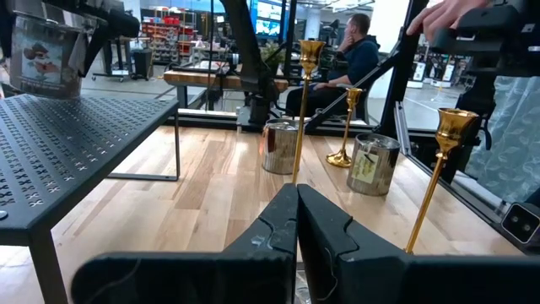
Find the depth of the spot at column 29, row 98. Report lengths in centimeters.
38.3cm

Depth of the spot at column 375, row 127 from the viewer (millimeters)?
866mm

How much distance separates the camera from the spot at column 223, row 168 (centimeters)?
56.4cm

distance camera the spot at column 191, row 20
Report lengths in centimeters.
314.3cm

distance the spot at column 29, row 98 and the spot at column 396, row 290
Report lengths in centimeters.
50.8cm

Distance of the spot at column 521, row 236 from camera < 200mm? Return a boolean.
false

